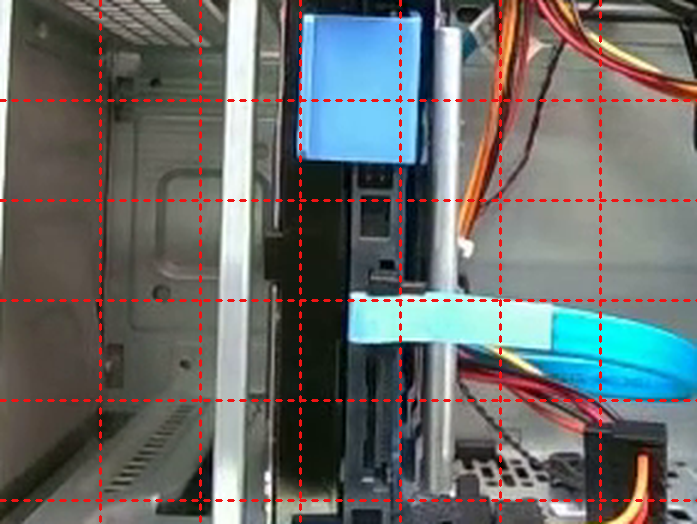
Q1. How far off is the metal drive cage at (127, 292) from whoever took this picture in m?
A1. I'd say 0.329 metres.

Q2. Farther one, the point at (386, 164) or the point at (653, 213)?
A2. Probably the point at (653, 213).

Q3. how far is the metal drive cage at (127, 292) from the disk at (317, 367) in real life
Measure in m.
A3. It comes to 0.163 metres.

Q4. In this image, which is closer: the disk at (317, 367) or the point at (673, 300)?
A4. Looks like the disk at (317, 367).

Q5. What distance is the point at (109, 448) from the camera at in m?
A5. Depth: 0.261 metres.

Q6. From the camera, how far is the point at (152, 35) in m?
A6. It's about 0.285 metres away.

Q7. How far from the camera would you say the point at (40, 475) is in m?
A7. It's 0.254 metres away.

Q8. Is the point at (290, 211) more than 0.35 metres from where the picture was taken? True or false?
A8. false

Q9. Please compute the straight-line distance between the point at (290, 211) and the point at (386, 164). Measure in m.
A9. My estimate is 0.019 metres.

